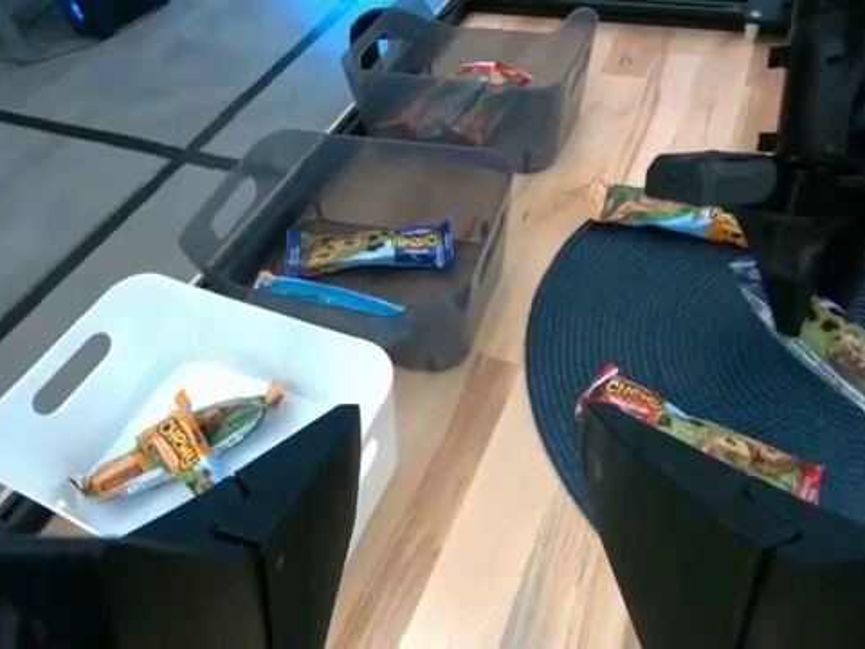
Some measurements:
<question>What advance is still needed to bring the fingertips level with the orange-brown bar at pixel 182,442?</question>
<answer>approximately 18.9 cm</answer>
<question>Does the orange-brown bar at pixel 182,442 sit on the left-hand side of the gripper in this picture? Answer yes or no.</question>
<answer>yes</answer>
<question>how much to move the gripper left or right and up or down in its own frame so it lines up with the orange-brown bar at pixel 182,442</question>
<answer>left by 14.4 cm and down by 11.5 cm</answer>
